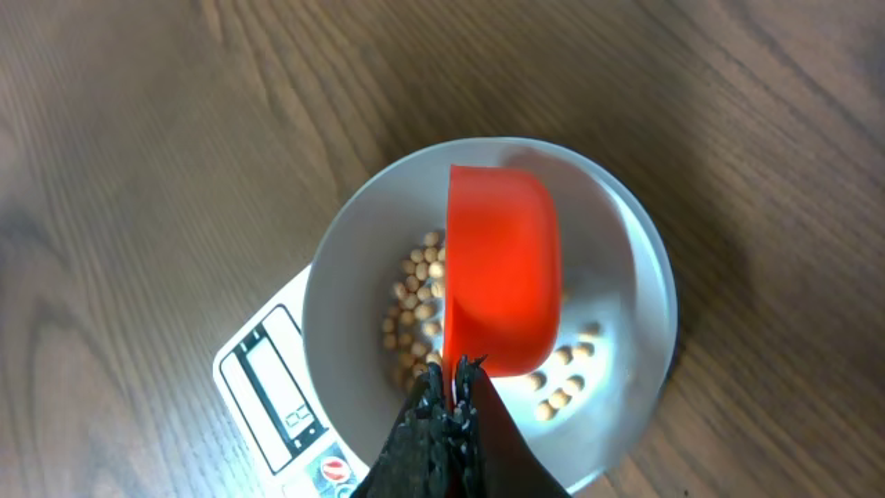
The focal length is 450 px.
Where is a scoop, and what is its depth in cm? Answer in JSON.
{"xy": [502, 230], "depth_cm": 11.5}
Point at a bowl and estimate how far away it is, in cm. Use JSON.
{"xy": [618, 309], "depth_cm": 16.6}
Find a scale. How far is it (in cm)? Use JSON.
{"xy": [309, 465], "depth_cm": 21.7}
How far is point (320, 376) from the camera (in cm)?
15.7
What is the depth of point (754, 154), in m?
0.212
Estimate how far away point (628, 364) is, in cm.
15.4
